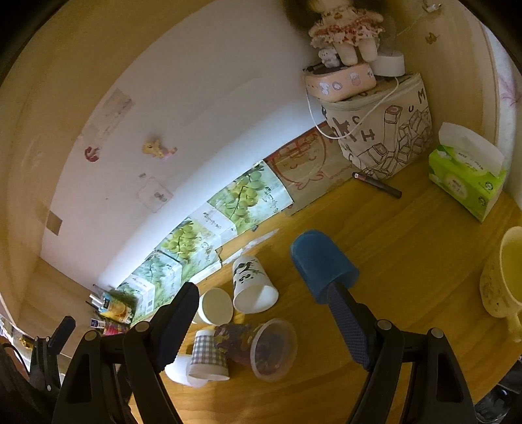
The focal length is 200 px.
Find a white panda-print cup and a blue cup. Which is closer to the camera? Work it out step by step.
White panda-print cup: at (256, 295), depth ~ 31.3 cm
Blue cup: at (319, 262), depth ~ 25.6 cm
Comparison: 25.6 < 31.3
Closer to the camera: blue cup
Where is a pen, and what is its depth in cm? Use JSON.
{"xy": [363, 177], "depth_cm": 34.3}
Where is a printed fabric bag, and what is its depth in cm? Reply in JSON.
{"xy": [395, 133], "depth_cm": 25.5}
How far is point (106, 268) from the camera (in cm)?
49.3
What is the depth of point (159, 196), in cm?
39.9
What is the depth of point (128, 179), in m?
0.351
